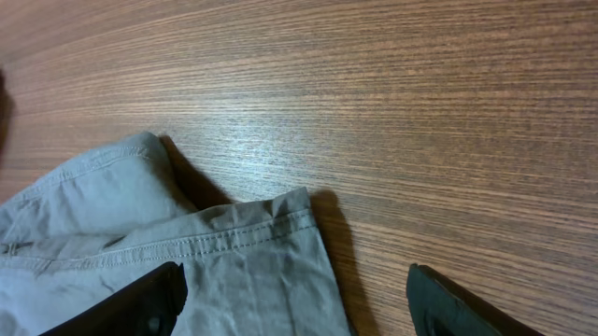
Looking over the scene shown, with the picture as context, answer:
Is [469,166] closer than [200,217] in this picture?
Yes

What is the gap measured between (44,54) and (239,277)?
361 mm

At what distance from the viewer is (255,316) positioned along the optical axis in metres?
0.17

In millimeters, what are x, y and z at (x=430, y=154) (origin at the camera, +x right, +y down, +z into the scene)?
(64, -6, 145)

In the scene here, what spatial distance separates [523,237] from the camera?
126 millimetres

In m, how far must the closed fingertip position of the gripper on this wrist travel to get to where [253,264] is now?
0.08

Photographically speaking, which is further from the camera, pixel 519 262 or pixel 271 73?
pixel 271 73

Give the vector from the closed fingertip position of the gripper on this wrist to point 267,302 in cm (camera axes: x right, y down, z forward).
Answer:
(-1.5, 4.0, 7.1)

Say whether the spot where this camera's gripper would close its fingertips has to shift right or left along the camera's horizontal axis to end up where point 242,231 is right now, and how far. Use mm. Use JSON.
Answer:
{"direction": "left", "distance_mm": 29}

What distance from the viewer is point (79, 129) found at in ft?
0.97

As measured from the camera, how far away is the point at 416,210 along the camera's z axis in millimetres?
146

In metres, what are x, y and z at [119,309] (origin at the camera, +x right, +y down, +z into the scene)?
(-0.037, 0.030, 0.063)

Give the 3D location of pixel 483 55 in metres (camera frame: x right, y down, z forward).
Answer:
(0.085, -0.051, 0.136)

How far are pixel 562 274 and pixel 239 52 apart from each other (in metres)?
0.21

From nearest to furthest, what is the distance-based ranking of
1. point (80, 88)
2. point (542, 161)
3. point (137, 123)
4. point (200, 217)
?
point (542, 161) < point (200, 217) < point (137, 123) < point (80, 88)

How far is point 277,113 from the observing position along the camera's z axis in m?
0.19

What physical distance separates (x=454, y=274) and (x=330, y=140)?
0.293 ft

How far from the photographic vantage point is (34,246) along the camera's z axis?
11.88 inches

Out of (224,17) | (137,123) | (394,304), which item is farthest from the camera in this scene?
(137,123)

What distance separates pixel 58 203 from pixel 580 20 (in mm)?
395

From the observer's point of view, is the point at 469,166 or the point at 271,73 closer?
the point at 469,166

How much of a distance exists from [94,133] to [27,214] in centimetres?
13.2

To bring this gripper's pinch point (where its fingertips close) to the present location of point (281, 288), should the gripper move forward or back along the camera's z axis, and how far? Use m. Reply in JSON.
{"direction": "forward", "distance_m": 0.068}

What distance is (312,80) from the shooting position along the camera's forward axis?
0.579 feet

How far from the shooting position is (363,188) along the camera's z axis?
0.521ft

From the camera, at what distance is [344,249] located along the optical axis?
162 mm

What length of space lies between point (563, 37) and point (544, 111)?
31 millimetres
